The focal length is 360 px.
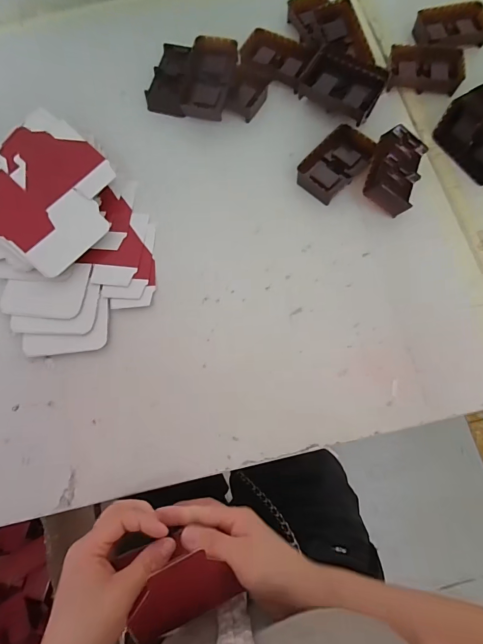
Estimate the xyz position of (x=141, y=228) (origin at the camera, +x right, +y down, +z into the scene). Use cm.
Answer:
(-12.2, -11.5, 43.7)

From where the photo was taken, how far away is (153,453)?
1.202 feet

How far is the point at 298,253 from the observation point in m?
0.424

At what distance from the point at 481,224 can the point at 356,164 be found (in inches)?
6.59

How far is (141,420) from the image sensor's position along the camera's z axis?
14.81 inches

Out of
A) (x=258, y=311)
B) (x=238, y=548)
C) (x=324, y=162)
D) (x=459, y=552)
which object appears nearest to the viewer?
(x=238, y=548)

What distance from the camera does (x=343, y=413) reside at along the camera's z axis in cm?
37.3

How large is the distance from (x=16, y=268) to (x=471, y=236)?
0.536 meters

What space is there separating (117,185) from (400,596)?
0.520m

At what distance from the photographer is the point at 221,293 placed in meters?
0.413

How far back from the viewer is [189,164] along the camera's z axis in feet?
1.506

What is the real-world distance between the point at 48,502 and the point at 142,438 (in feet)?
0.346

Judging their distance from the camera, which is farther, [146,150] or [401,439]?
[401,439]

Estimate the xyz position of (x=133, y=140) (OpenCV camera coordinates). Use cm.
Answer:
(-14.3, -24.1, 47.3)

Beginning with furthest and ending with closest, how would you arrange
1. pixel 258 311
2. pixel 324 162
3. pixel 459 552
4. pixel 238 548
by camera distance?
1. pixel 459 552
2. pixel 324 162
3. pixel 258 311
4. pixel 238 548

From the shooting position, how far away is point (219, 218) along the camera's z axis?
0.439 metres

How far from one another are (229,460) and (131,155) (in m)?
0.395

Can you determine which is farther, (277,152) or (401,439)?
(401,439)

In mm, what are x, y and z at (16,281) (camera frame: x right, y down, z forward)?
(-258, -47, 411)

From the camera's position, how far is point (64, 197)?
16.50 inches

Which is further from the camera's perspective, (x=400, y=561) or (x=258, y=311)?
(x=400, y=561)

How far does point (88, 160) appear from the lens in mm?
430

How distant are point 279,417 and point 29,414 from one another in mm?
266
